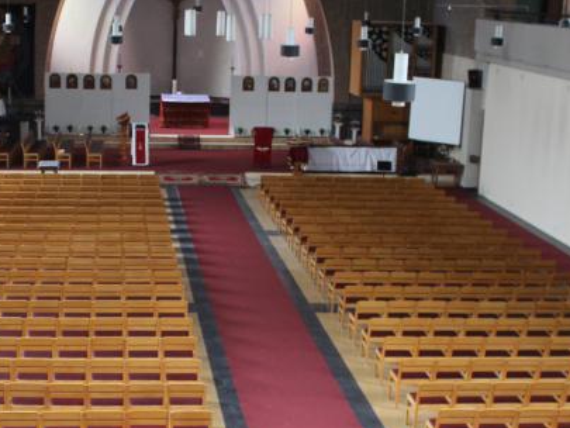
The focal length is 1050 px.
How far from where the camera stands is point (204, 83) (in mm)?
38483

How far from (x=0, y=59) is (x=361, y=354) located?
18735 mm

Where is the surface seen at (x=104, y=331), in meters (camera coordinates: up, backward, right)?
(-1.53, -13.47, -2.33)

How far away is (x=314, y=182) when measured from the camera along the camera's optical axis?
23.1 meters

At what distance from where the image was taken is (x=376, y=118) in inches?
1165

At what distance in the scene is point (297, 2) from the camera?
36.1 metres

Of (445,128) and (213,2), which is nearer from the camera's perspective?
(445,128)

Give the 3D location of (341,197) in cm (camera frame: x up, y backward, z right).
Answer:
(33, -2172, 113)

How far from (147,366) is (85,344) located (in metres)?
1.11

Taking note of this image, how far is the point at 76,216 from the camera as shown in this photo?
18.9m

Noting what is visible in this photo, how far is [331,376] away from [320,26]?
19561mm

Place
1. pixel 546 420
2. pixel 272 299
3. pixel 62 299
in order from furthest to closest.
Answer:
1. pixel 272 299
2. pixel 62 299
3. pixel 546 420

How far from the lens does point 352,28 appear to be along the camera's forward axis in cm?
3036

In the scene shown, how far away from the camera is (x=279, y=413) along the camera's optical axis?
12243 mm

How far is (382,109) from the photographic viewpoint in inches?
1164

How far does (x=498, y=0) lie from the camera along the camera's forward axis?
84.2ft

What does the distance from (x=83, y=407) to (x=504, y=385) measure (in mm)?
4635

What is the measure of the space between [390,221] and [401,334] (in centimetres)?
590

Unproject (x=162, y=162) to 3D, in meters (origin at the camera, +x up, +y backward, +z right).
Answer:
(1.39, -28.27, -3.30)

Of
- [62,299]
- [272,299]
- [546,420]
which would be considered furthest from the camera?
[272,299]

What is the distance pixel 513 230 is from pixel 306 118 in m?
8.48

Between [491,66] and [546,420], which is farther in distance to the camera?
[491,66]

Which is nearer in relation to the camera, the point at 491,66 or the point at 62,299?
the point at 62,299
